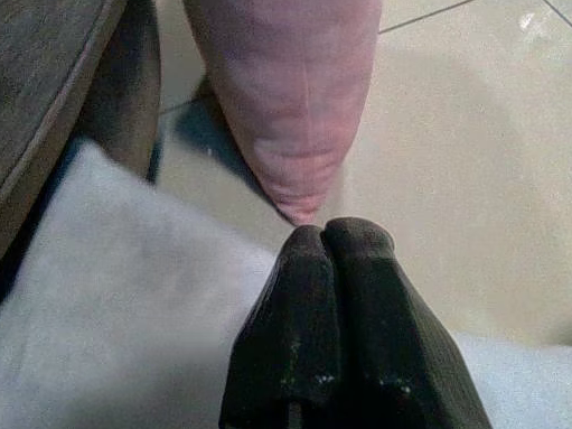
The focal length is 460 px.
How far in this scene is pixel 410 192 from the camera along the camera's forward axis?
0.438 meters

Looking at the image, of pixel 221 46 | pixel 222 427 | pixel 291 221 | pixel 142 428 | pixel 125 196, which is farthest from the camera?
pixel 291 221

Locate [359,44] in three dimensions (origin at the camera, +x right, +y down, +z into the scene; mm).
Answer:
(46, -105, 281)

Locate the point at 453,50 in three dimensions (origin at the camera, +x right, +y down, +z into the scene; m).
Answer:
(0.192, -0.187, 0.517)

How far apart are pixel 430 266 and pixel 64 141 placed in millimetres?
315

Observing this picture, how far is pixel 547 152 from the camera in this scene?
0.464 m

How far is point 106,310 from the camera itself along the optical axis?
186mm

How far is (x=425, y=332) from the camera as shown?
0.064 metres

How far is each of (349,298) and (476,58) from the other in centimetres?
52.6

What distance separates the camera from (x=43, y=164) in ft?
0.634

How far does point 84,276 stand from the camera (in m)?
0.190

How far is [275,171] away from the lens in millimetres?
371

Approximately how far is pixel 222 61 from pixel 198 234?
0.140 metres

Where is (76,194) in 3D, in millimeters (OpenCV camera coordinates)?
(-93, -9, 204)

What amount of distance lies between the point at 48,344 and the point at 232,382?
0.490 ft

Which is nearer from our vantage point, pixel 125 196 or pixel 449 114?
pixel 125 196

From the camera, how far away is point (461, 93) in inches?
19.32

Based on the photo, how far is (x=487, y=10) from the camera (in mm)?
549

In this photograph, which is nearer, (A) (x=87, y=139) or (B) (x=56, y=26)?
(B) (x=56, y=26)

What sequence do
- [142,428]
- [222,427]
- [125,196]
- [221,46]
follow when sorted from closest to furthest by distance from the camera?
[222,427] → [142,428] → [125,196] → [221,46]

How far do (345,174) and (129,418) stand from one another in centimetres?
31.3

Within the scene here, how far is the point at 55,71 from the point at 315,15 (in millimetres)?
135

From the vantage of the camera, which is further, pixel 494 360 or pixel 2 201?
pixel 494 360
